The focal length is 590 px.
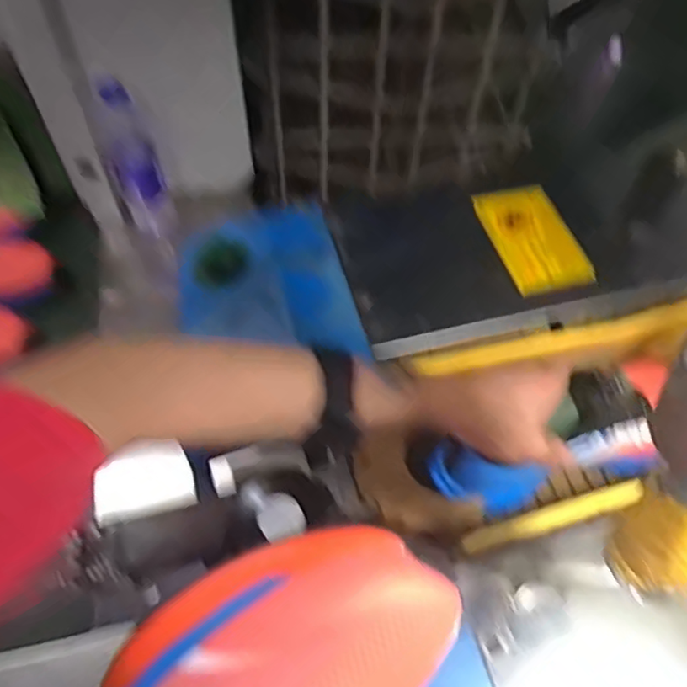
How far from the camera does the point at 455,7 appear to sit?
1080 millimetres

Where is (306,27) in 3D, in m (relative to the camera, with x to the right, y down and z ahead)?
(-0.075, -0.641, 1.205)

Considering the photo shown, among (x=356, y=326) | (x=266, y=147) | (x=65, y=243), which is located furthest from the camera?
(x=266, y=147)

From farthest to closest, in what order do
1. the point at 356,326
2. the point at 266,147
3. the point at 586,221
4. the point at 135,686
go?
the point at 586,221 > the point at 266,147 > the point at 356,326 > the point at 135,686

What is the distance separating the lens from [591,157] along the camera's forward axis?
1335 mm

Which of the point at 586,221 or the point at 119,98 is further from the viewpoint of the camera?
the point at 586,221

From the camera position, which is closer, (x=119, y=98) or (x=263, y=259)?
(x=263, y=259)

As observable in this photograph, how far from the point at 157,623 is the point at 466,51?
47.13 inches

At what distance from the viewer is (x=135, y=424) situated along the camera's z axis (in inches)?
12.05

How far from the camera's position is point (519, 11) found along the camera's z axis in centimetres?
109.3

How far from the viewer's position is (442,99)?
4.078 ft

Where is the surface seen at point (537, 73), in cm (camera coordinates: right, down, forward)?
(39.8, -55.3, 119.9)

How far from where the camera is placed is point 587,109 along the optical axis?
1.27 m

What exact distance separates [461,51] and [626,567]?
109.7cm

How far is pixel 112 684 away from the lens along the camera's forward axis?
21.5 centimetres

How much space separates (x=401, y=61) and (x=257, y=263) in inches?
31.53

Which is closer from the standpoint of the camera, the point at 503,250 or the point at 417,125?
the point at 503,250

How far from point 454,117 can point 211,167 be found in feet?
2.03

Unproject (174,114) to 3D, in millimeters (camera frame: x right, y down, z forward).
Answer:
(-232, -316, 825)

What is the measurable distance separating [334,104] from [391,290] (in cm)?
53.5

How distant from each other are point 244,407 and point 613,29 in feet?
3.97

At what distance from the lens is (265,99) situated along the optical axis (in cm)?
117.5

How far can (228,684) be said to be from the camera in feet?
0.65
